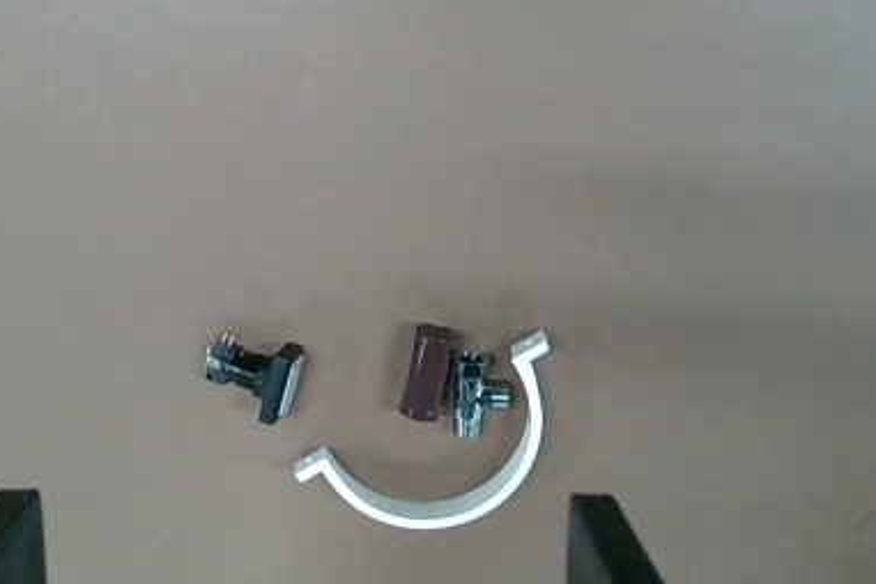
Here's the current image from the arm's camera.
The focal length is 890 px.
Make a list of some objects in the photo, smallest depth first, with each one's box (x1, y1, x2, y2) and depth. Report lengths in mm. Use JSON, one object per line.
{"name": "dark brown knob", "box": [400, 324, 460, 423], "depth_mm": 597}
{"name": "white curved handle", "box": [294, 331, 550, 531], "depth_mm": 630}

